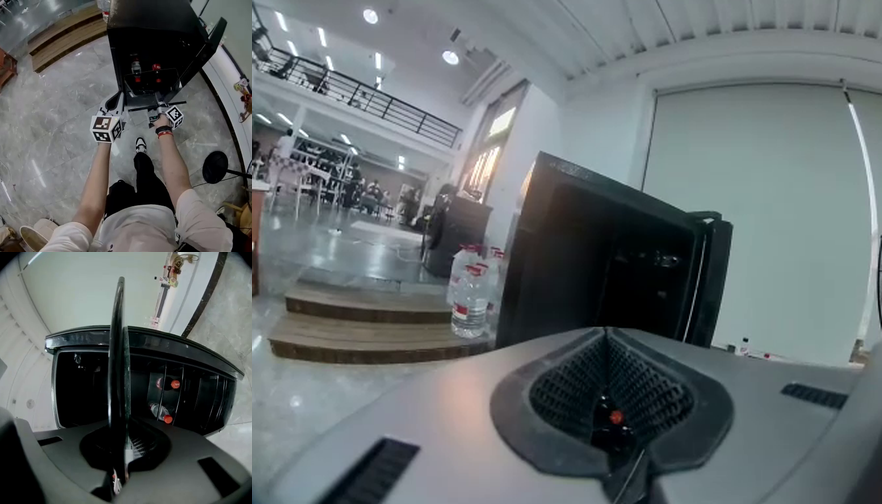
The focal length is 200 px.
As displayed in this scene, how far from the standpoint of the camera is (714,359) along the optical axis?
64 mm

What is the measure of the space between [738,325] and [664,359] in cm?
148.8

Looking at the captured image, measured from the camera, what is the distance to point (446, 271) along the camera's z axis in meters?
2.08

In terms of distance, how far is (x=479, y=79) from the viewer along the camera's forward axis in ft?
14.20

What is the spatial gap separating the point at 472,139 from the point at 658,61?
6108 mm

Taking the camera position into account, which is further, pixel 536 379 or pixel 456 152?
pixel 456 152

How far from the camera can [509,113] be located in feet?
13.56

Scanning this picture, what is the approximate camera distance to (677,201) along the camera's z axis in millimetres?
1372

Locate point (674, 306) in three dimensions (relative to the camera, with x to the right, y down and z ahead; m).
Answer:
(0.232, 0.127, 0.395)

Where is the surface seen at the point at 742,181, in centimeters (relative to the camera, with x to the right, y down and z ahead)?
(124.8, -49.5, 103.3)

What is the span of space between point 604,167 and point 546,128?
1.33 m

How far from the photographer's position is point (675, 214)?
35.5 cm

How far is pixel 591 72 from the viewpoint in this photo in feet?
6.14

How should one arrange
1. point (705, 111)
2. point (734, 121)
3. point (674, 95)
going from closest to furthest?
point (734, 121) < point (705, 111) < point (674, 95)

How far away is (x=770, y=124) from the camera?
2.784 ft

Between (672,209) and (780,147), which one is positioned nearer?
(672,209)

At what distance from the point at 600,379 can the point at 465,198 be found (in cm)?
240.8

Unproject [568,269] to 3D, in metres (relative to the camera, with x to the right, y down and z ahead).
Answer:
(0.005, 0.055, 0.619)

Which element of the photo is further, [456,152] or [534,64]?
[456,152]

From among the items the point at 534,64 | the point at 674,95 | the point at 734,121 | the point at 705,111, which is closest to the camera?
the point at 734,121

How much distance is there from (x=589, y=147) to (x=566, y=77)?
133.9 cm

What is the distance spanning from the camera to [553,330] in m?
0.62

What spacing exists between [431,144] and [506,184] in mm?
4310
